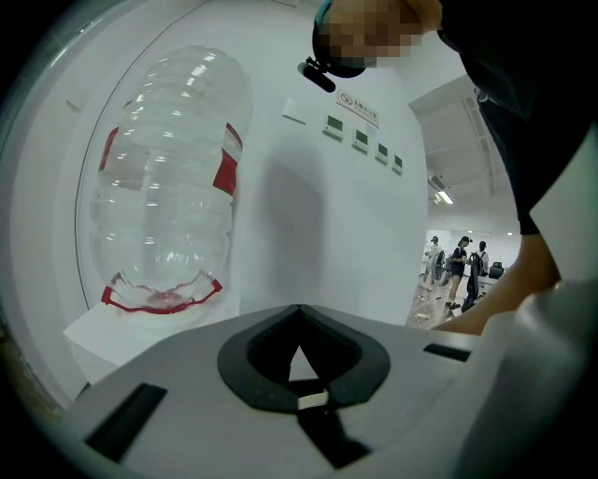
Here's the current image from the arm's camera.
Out of the spot at 268,295 and the spot at 201,170, which is closer in? Tell me briefly.
=> The spot at 201,170 sits closer.
Could you estimate how far the spot at 355,279 is from the camera in cm? Tell me briefly.
=> It's roughly 51.4 centimeters from the lens.
i need the depth for the spot at 193,197
Answer in cm. Tell me briefly.
=> Somewhere near 15.8 centimeters.
How far is the spot at 223,141 from me, looking through this camera in cm? Tell me briefly.
=> Roughly 15.9 centimeters from the viewpoint.
How far apart, point to point, are the spot at 300,251 and the spot at 260,278 in cm? Tell me briefly.
=> It comes to 14.5 centimeters.
